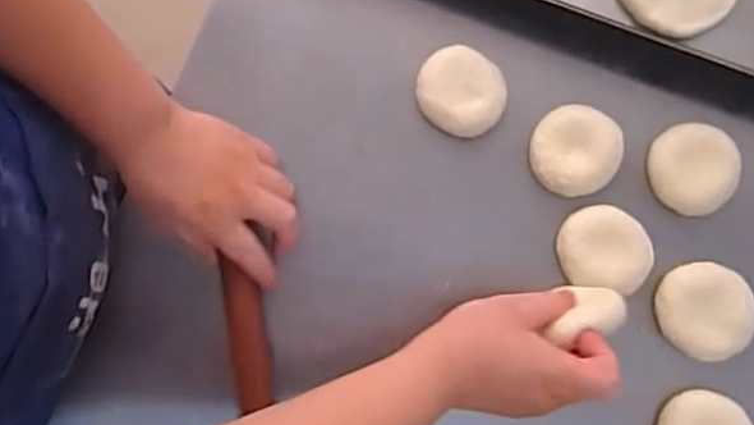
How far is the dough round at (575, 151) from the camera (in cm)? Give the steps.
Opposite edges: (528, 151), (624, 151)
True size ≈ 7.5 cm
Size in the image = 624 - 528 = 96 px
Focal length ≈ 730 px
Depth = focal length × true size / size in the image = 730 × 7.5 / 96 = 57.0 cm
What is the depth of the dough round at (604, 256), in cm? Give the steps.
Opposite edges: (555, 251), (654, 251)
True size ≈ 7.5 cm
Size in the image = 654 - 555 = 99 px
Depth = focal length × true size / size in the image = 730 × 7.5 / 99 = 55.3 cm
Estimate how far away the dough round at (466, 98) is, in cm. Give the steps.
Opposite edges: (462, 44), (462, 140)
True size ≈ 7.6 cm
Size in the image = 140 - 44 = 96 px
Depth = focal length × true size / size in the image = 730 × 7.6 / 96 = 57.8 cm
